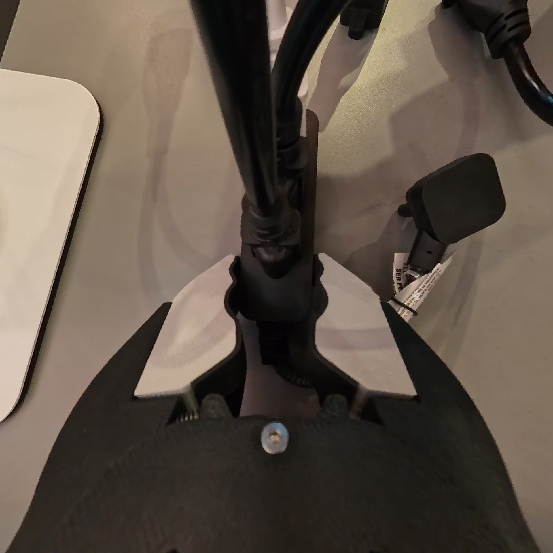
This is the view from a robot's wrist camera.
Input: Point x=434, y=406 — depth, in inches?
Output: about 2.3 in
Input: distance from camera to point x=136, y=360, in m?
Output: about 0.069 m
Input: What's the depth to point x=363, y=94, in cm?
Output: about 15.6 cm
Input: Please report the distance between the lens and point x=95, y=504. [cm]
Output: about 4.1 cm
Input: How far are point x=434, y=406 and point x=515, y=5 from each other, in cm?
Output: about 22.2 cm
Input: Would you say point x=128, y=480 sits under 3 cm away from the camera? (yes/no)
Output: no
